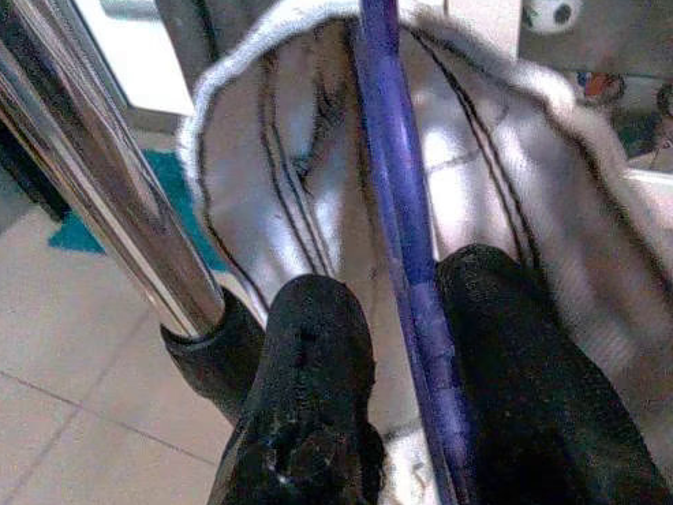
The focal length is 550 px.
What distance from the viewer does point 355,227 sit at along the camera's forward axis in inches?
5.16

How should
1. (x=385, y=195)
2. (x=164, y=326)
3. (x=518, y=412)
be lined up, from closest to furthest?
(x=518, y=412), (x=385, y=195), (x=164, y=326)

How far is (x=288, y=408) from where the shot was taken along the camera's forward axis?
0.208ft

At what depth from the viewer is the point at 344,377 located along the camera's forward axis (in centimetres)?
6.9

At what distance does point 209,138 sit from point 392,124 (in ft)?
0.141

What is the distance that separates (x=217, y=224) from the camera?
0.128 m

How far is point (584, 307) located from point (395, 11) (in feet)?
0.173

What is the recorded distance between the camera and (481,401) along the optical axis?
0.064 m

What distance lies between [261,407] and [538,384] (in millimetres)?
32

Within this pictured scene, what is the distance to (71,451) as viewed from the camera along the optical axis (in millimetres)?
940

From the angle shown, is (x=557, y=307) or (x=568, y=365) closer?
(x=568, y=365)

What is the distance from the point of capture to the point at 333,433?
62mm

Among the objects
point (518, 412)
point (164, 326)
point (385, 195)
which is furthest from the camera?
point (164, 326)

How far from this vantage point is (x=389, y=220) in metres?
0.089

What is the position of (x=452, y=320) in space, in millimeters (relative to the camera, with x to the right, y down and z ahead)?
(16, 9, 77)

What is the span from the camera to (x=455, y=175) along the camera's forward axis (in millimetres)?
105

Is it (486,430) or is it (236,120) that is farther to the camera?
(236,120)

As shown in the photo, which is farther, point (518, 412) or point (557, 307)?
point (557, 307)

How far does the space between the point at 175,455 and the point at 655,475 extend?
94.0 cm

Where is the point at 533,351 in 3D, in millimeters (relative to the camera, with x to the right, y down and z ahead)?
(24, 12, 65)

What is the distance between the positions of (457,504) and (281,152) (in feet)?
0.251

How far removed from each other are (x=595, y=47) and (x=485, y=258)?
1.624ft

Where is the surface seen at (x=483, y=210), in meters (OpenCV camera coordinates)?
(0.028, -0.008, 0.101)
